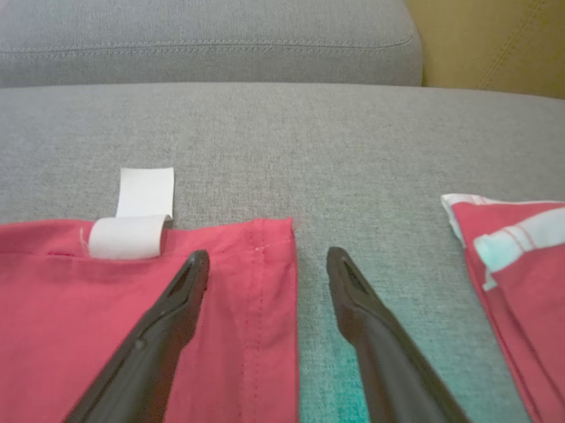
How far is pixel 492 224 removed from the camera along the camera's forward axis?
4.80 inches

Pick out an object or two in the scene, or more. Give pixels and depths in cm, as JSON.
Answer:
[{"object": "white label", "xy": [133, 235], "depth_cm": 10.8}]

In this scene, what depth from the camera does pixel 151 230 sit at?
11.0cm

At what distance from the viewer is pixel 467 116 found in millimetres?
213

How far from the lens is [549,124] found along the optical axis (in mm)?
221

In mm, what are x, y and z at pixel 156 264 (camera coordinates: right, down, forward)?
(-49, 20, 108)

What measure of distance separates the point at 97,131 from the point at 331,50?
0.880 feet

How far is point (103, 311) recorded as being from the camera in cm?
9.6

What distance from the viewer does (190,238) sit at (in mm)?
117

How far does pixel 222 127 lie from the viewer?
0.176 metres

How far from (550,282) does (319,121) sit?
0.138 metres

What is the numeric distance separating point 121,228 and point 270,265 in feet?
0.196

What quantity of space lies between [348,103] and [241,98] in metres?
0.073

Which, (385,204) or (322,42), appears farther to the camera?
(322,42)

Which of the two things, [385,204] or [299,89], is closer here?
[385,204]

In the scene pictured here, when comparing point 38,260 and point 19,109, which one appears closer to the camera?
point 38,260

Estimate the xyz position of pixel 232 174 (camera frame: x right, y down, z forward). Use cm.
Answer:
(-2.6, -1.9, 14.9)

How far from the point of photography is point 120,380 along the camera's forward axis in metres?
0.056
